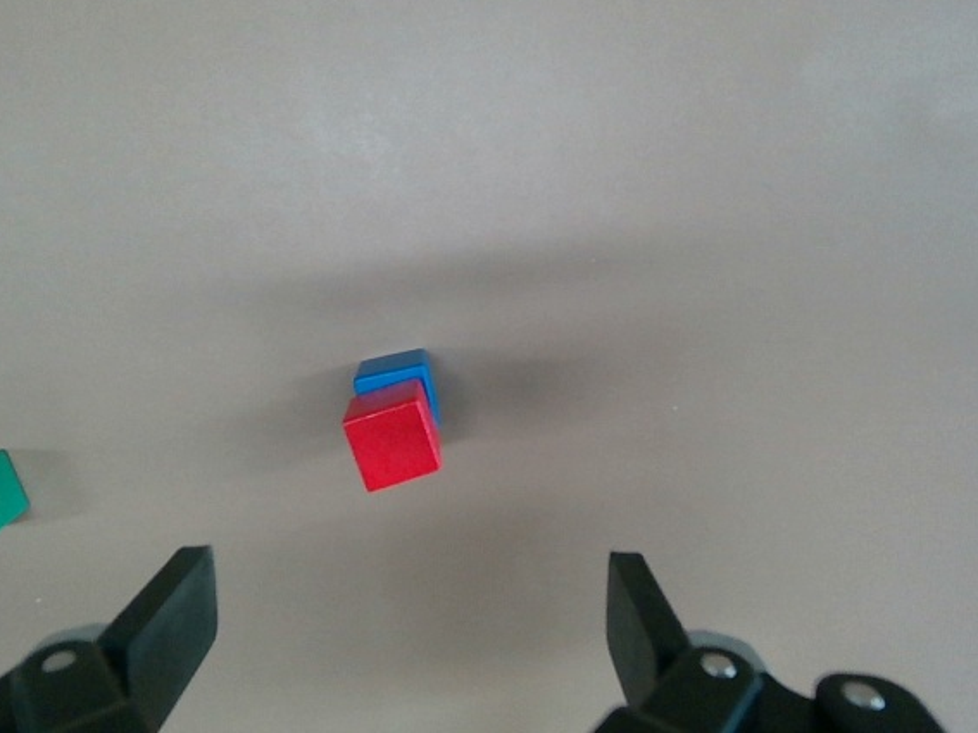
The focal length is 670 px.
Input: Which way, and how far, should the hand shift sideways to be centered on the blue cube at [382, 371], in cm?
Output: I'd say 4.1 centimeters to the left.
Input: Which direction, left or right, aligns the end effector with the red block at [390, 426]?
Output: It's left for the red block at [390, 426].
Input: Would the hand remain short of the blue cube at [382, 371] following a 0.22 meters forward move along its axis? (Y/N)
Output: Y
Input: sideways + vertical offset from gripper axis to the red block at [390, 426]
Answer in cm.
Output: The gripper should go 3.0 centimeters to the left and 3.1 centimeters down.
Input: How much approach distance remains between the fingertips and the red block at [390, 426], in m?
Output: 0.238 meters more.
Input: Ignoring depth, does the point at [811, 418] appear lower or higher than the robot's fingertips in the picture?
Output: The point at [811, 418] is higher in the picture.
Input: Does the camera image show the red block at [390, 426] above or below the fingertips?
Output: In the camera image, the red block at [390, 426] is above the fingertips.
